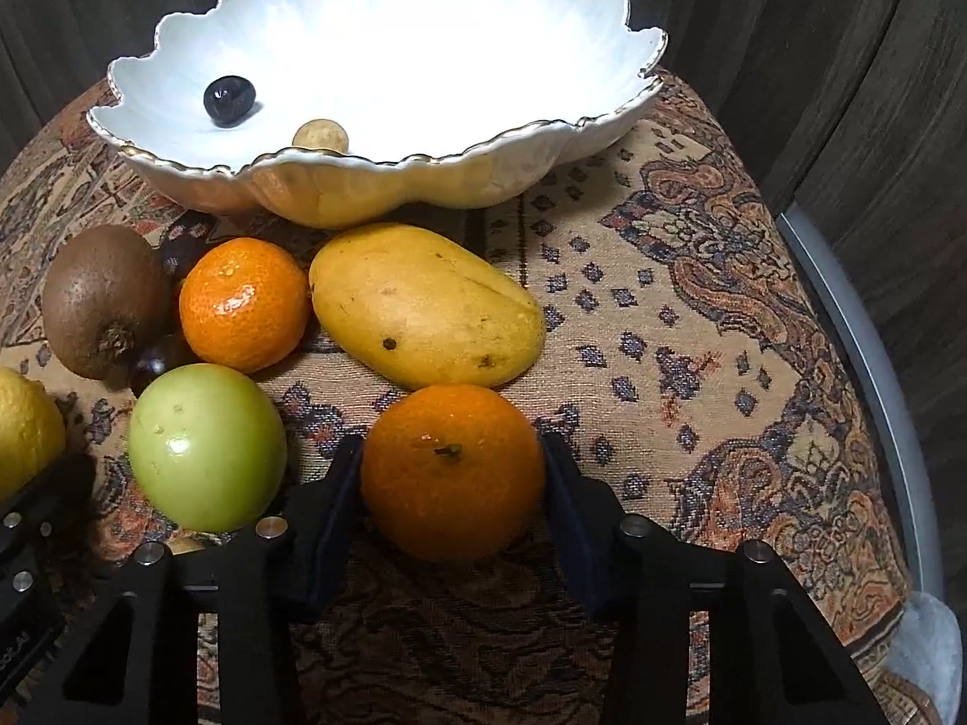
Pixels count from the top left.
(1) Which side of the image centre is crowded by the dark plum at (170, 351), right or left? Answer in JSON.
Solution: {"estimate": "left"}
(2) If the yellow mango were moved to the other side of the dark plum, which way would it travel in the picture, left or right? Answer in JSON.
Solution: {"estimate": "left"}
